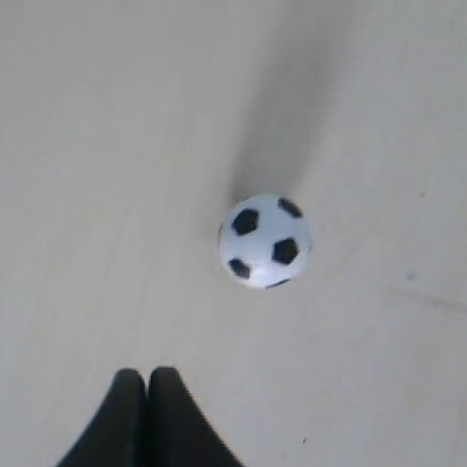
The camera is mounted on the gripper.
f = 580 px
the soccer ball near (265, 234) forward offset from the gripper tips along the approach axis:
96 mm
the soccer ball near (265, 234) left/right from fingers:
42 mm to the right
